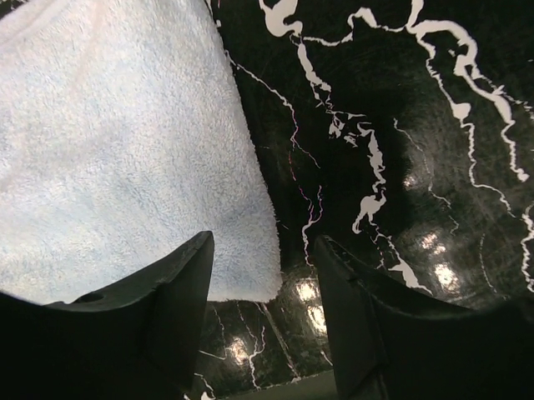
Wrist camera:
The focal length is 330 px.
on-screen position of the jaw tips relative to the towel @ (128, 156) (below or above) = Below.
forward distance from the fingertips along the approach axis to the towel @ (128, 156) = 0.04 metres.
